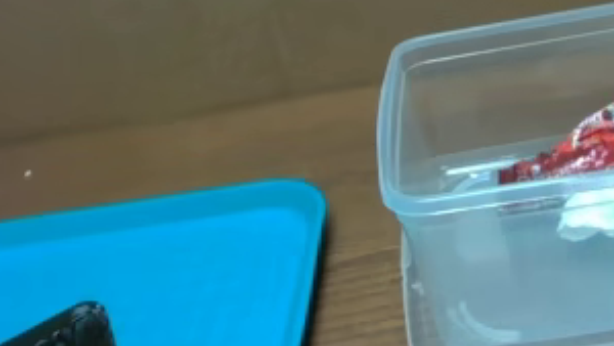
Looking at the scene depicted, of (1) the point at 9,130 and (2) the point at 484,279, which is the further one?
(1) the point at 9,130

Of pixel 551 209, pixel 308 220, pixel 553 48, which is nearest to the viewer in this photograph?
pixel 551 209

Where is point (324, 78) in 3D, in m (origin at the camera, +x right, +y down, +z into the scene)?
(0.018, -0.091, 0.642)

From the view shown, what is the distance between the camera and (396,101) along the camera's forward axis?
0.355 meters

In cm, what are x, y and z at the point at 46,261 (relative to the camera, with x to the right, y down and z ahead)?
(-17.6, 5.9, 50.8)

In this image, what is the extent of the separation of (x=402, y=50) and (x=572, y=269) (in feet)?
0.585

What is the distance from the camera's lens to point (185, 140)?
634mm

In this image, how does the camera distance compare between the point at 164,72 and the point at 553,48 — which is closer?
the point at 553,48

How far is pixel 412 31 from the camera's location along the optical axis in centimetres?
60.0

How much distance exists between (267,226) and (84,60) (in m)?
0.310

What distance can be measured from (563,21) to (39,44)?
497 mm

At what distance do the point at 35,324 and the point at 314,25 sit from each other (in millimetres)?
325

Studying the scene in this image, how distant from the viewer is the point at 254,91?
66.1 centimetres

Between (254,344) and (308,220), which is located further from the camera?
(308,220)

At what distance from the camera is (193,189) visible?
55.1cm

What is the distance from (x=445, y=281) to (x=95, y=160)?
43.8cm

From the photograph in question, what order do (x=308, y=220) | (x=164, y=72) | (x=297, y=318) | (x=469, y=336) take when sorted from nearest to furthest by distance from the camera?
(x=469, y=336), (x=297, y=318), (x=308, y=220), (x=164, y=72)

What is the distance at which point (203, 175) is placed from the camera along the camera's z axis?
568mm

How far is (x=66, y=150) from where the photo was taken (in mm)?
685

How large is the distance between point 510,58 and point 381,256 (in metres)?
0.148

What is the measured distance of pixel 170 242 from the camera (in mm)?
485

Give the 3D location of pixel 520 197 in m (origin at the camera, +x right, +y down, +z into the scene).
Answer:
(0.084, 0.010, 0.255)

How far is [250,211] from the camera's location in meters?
0.489
